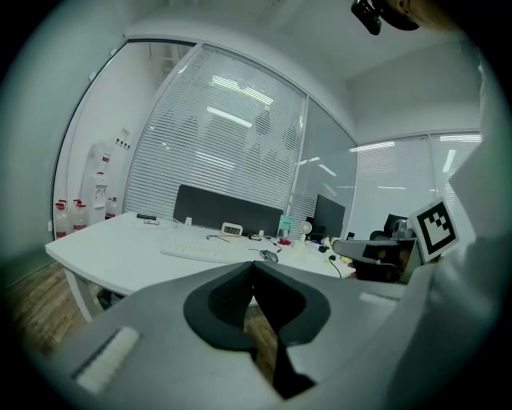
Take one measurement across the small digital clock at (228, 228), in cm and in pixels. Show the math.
Physical size ≈ 13.8 cm
Opposite edges: (221, 227), (241, 232)
Size in the image = √((241 − 221)² + (232 − 227)²) = 21 px
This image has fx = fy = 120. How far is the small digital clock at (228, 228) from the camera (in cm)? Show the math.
Depth = focal length × physical size ÷ size in the image = 120 × 13.8 ÷ 21 = 78.9 cm
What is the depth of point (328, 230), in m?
1.14
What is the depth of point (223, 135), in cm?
81.1
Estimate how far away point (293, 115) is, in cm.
105.8
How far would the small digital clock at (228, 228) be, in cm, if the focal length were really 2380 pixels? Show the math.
Depth = focal length × physical size ÷ size in the image = 2380 × 13.8 ÷ 21 = 1564.0 cm
